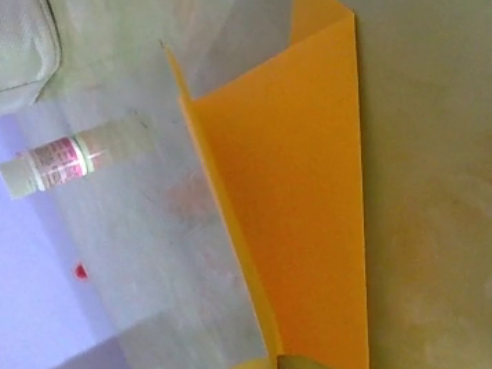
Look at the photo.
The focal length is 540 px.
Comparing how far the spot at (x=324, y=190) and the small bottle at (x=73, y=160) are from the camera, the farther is the small bottle at (x=73, y=160).
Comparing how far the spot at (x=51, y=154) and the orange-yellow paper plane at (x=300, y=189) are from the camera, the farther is the spot at (x=51, y=154).
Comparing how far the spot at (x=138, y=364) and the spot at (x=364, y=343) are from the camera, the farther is the spot at (x=138, y=364).
